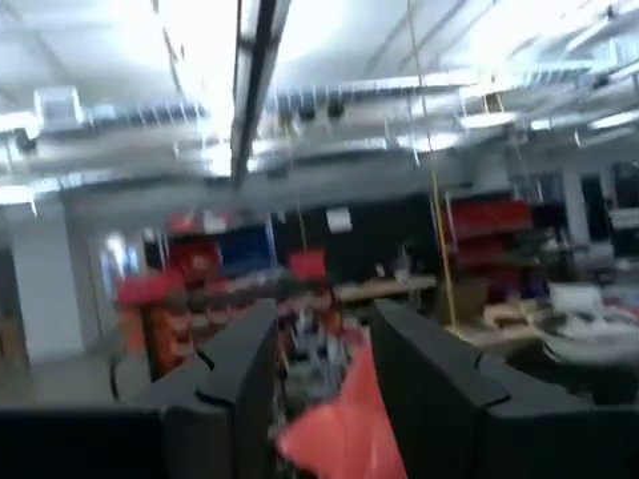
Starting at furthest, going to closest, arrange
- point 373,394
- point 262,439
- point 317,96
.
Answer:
point 317,96 > point 373,394 > point 262,439

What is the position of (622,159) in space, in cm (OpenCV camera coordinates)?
(338.6, -90.6, 513.4)

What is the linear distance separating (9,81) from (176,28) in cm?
134.3

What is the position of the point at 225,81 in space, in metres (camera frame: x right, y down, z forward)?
(-0.752, -1.256, 3.373)

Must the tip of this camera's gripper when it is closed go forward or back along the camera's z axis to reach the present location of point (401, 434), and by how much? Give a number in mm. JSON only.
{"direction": "back", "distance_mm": 22}

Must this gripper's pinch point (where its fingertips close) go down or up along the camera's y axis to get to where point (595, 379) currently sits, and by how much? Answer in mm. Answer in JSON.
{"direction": "down", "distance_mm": 476}

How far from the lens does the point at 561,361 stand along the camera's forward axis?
1672 millimetres

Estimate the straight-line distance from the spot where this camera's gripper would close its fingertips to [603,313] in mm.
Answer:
2026

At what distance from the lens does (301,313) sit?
216.1cm

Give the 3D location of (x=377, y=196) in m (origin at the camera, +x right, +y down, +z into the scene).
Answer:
(0.632, -0.482, 4.891)

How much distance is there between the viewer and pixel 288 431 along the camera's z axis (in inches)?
14.50

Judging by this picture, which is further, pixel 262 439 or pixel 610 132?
pixel 610 132

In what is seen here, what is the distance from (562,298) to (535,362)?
15.74 inches

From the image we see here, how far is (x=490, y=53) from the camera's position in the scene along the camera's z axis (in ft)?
12.117

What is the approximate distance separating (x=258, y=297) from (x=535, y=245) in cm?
356.0

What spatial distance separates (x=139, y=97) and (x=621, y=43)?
4.065 meters

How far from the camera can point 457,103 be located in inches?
172.22

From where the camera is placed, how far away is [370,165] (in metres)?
4.934

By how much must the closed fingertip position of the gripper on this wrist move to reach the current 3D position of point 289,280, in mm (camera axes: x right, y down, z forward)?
(-158, 187, 2078)

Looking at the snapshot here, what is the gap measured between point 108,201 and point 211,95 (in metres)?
2.026

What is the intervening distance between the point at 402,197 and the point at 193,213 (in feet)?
7.708

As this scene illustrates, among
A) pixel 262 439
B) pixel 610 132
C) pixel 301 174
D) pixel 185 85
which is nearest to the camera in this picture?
pixel 262 439

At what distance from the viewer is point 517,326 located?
2.337 metres

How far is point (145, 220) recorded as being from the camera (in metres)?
4.682

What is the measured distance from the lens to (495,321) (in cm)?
249.0

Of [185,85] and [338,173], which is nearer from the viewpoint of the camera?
[185,85]
